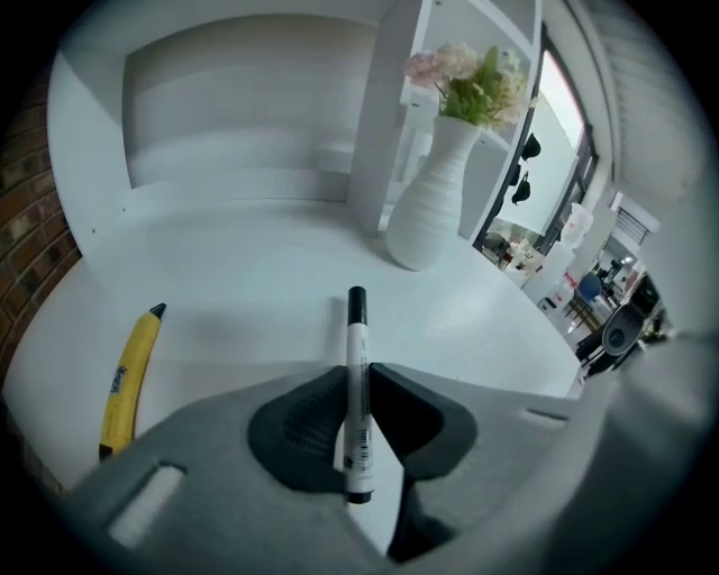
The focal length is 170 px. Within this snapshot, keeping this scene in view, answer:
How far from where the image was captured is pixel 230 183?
0.34 m

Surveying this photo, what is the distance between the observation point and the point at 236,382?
0.10m

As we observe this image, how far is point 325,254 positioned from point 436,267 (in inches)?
7.10

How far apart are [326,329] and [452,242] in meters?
0.21

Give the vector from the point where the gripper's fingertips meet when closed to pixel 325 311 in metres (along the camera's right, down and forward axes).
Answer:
(-0.039, -0.025, 0.052)

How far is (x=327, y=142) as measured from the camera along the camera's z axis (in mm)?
416

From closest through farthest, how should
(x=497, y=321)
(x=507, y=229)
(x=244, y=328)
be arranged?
(x=244, y=328) < (x=497, y=321) < (x=507, y=229)

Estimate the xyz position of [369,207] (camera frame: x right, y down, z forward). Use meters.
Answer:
(0.023, -0.146, 0.309)

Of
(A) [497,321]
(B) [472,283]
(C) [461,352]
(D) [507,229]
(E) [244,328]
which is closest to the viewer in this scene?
(E) [244,328]

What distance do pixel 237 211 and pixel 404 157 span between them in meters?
0.53

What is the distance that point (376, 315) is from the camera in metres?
0.17

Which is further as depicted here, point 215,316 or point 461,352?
point 461,352

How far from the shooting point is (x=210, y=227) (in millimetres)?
248

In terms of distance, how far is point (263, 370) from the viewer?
0.11m

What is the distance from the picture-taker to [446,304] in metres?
0.20

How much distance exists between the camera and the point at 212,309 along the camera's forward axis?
0.14m

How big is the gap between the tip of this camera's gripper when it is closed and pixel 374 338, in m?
0.04

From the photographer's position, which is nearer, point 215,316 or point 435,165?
point 215,316

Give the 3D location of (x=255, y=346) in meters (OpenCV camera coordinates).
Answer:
(-0.082, 0.052, 0.121)

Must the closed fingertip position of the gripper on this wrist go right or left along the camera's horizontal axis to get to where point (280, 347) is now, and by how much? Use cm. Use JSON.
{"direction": "left", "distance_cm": 7.0}

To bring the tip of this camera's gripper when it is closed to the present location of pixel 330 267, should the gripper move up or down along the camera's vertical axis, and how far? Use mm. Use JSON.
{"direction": "up", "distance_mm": 73}

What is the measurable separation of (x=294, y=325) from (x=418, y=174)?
8.85 inches

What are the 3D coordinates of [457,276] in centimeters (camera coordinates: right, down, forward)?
(16.8, -1.0, 25.9)

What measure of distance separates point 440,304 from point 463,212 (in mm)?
322

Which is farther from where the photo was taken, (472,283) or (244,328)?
(472,283)

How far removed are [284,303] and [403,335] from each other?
0.12 m

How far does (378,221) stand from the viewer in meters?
0.29
